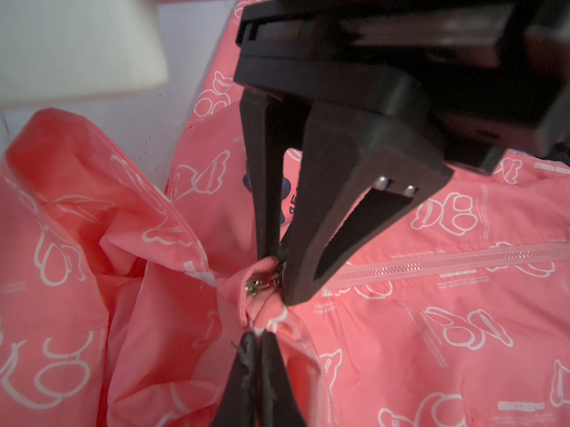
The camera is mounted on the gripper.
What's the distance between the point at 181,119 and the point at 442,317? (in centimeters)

28.7 centimeters

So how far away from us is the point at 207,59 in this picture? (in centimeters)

28.5 centimeters

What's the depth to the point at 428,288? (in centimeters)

19.7 centimeters

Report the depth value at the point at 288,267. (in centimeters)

10.0 centimeters

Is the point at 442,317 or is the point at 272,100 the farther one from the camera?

The point at 442,317

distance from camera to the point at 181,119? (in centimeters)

24.7 centimeters

